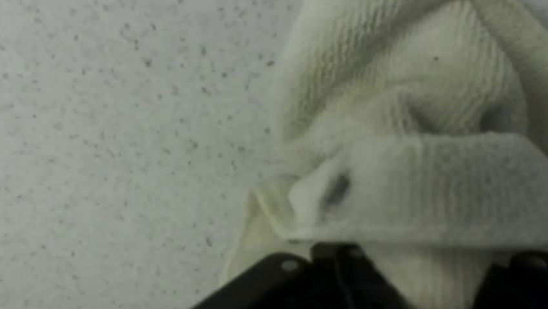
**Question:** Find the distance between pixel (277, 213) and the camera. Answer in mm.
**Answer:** 164 millimeters

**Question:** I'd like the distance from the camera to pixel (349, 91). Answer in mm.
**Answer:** 151 millimeters

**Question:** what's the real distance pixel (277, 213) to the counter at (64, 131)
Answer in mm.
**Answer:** 88 millimeters

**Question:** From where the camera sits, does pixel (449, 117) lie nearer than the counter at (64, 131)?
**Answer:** yes

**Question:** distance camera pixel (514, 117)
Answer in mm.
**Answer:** 144 millimeters

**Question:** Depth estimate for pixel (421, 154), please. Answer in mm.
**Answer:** 119 millimeters

